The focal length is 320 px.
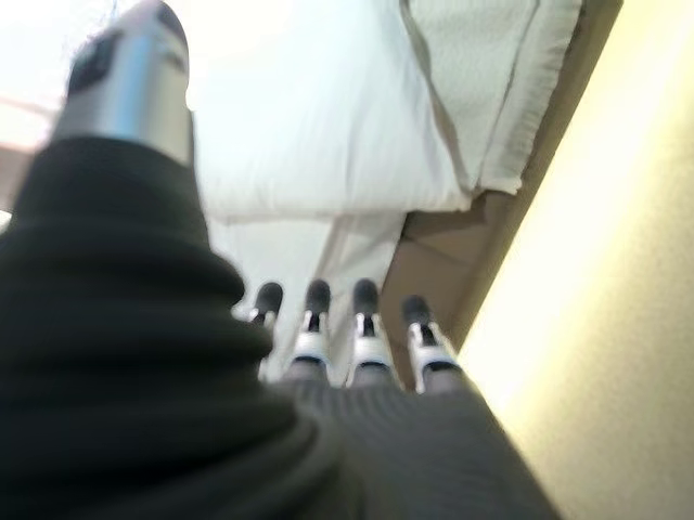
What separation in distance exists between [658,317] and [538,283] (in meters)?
0.191

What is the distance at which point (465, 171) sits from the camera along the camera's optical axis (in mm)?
518

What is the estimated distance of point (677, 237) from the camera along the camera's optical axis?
526 mm

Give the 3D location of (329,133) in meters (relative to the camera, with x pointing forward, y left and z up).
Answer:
(0.579, -0.020, 0.233)

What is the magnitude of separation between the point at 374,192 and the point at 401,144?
84 millimetres

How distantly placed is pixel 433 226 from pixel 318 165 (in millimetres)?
258

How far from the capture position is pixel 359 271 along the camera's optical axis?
68.8 centimetres

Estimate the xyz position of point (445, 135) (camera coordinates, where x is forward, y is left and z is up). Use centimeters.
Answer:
(49.8, -19.6, 19.7)

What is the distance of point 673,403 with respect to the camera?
0.500 metres

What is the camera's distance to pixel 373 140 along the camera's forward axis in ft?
1.743

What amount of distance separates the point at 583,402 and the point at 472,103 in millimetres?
575

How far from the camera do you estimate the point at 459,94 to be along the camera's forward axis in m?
0.494

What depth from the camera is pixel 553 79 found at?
496 millimetres

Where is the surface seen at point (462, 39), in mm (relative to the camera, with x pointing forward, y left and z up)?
(473, -212, 330)

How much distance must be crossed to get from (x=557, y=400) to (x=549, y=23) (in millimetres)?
658

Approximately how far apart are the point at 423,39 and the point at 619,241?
19.84 inches

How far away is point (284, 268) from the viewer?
802 millimetres

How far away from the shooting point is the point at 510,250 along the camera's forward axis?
1.946ft
